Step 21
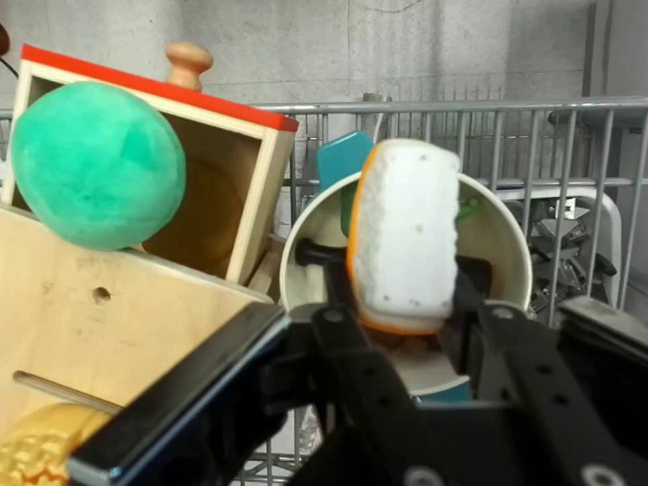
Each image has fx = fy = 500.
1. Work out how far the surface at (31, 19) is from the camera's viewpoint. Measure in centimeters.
roughly 96.8 cm
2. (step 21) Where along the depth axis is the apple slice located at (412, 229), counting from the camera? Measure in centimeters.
roughly 15.2 cm
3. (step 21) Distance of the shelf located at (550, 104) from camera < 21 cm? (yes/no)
no
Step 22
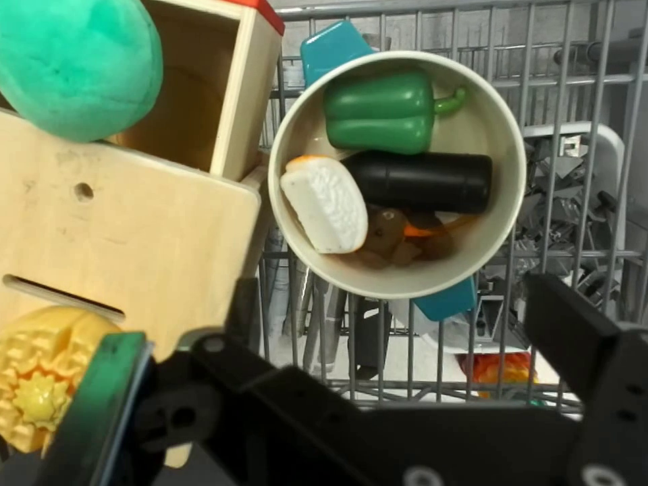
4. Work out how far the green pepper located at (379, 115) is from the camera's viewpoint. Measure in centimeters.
roughly 25.9 cm
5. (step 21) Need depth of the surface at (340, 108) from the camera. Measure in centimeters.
roughly 29.5 cm
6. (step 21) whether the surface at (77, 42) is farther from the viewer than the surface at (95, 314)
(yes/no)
yes
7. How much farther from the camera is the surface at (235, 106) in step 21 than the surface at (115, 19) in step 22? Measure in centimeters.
3.5 cm
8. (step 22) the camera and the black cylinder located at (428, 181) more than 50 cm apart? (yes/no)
no
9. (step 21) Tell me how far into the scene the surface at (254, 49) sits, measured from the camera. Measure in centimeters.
roughly 96.1 cm
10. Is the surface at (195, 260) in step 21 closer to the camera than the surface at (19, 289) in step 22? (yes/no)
no
